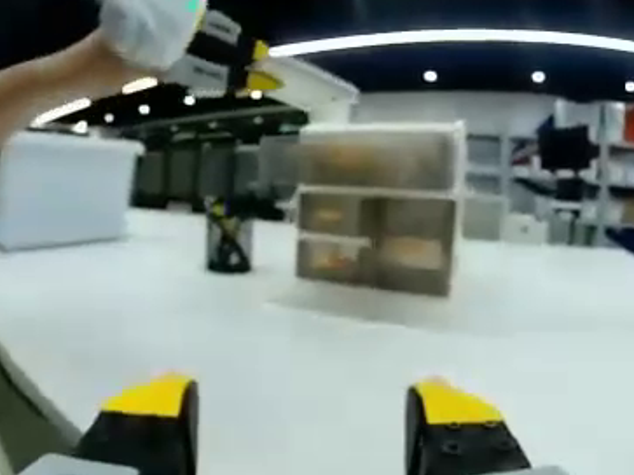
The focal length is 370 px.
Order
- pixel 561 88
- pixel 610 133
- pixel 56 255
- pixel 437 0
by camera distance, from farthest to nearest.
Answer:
pixel 561 88 > pixel 610 133 > pixel 437 0 > pixel 56 255

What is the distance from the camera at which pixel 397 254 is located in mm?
487

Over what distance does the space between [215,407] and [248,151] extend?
5.578 m

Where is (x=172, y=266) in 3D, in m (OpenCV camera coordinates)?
(-0.256, 0.054, 0.621)

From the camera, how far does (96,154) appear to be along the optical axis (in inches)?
28.49

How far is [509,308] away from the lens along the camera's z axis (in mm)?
429

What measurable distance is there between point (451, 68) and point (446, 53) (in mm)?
508

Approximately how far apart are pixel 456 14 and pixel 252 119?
11.597 ft

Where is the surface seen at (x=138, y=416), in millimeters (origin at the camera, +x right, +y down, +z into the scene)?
(-46, 48, 81)

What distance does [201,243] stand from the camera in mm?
894

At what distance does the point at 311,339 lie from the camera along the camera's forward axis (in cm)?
34.5

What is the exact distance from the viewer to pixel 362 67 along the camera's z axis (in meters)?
5.094

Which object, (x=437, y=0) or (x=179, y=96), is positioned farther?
(x=179, y=96)

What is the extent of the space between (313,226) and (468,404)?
44.0 centimetres

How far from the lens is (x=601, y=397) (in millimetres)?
199

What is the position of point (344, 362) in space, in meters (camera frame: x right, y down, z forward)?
(0.024, 0.105, 0.298)

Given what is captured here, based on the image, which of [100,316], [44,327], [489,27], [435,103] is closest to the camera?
[44,327]

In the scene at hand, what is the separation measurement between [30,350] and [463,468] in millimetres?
333

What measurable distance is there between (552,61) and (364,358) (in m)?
5.286

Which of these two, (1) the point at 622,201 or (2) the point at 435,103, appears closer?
(1) the point at 622,201

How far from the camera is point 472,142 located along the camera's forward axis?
4886 millimetres

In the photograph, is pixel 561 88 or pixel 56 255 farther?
pixel 561 88

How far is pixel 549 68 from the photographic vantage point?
403.6 cm
